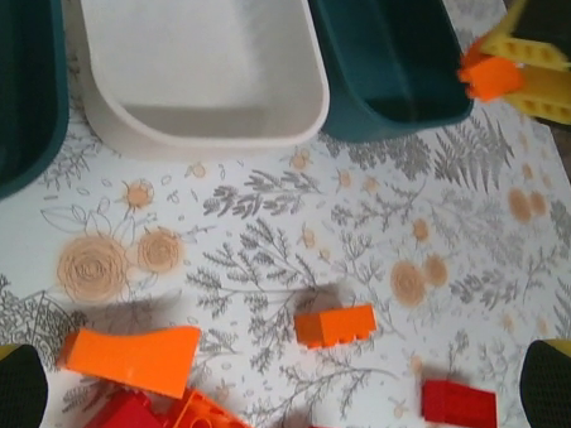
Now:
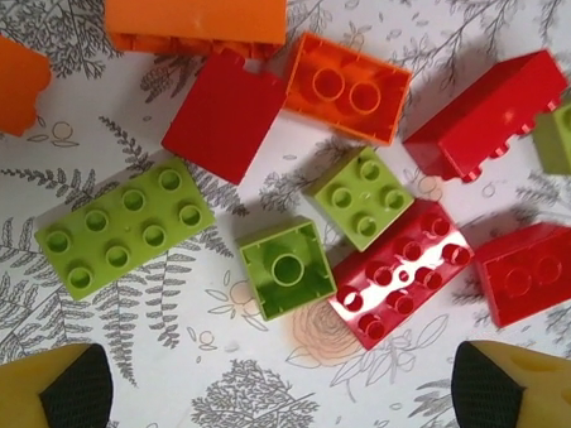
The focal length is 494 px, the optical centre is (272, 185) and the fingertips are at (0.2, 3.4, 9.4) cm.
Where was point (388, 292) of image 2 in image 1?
out of view
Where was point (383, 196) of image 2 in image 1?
out of view
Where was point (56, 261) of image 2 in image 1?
out of view
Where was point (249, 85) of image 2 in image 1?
[150, 425]
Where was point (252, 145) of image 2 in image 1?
out of view
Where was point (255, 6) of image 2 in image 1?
[170, 370]
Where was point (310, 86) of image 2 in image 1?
out of view
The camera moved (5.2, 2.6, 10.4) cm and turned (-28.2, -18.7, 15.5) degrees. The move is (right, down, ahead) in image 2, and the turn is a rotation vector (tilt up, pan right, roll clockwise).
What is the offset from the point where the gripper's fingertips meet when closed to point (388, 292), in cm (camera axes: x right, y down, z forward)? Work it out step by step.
In image 1: out of view, so can't triangulate
Estimated depth ≈ 20.7 cm
Right of the camera = (x - centre x) * depth / focal length = (388 - 272) * 20.7 / 494 = 4.9 cm
Down from the camera = (y - centre y) * depth / focal length = (292 - 185) * 20.7 / 494 = 4.5 cm
Offset = (right, down, depth) - fingertips = (4.9, 4.5, 20.7) - (0.2, 3.4, 9.4) = (4.7, 1.1, 11.3) cm
Between the fingers? no
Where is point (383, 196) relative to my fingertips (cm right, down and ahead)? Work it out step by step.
In image 1: out of view, so can't triangulate
Estimated depth ≈ 20.1 cm
Right of the camera = (x - centre x) * depth / focal length = (383 - 272) * 20.1 / 494 = 4.5 cm
Down from the camera = (y - centre y) * depth / focal length = (196 - 185) * 20.1 / 494 = 0.4 cm
Offset = (right, down, depth) - fingertips = (4.5, 0.4, 20.1) - (0.2, 3.4, 9.4) = (4.3, -3.0, 10.7) cm
Between the fingers? no
